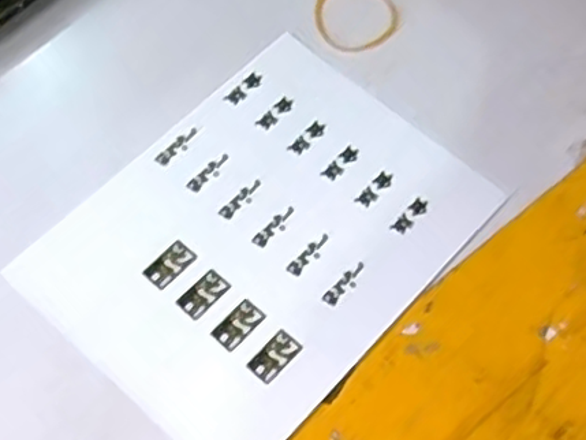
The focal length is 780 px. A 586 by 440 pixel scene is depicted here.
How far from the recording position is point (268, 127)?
0.345m

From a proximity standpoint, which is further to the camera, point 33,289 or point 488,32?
point 488,32

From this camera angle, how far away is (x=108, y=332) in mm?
300

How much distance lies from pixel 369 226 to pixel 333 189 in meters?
0.023

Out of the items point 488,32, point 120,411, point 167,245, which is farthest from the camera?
point 488,32

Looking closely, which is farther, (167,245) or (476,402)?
(167,245)

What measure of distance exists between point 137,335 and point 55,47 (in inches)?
5.60

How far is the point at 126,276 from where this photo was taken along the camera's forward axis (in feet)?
1.020

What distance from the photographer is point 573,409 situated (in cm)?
28.4

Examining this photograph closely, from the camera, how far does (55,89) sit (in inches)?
13.91

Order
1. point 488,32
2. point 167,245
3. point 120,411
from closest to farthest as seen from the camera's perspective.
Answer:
point 120,411 < point 167,245 < point 488,32

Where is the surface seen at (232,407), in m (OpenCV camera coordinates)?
(-0.022, 0.069, 0.284)

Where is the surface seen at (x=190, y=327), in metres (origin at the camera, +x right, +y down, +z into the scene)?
(-0.039, 0.041, 0.301)

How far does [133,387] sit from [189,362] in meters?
0.022

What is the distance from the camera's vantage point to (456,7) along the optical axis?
0.370 m

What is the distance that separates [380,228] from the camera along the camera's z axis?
32.0 centimetres

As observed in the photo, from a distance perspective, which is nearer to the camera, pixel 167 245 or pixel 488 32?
pixel 167 245

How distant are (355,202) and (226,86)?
3.19 inches

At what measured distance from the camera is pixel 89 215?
324 millimetres

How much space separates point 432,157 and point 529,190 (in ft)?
0.141

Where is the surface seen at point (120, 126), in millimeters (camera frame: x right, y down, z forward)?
(-76, -41, 352)

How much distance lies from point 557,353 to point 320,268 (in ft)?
0.321

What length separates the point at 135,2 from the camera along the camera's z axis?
374mm
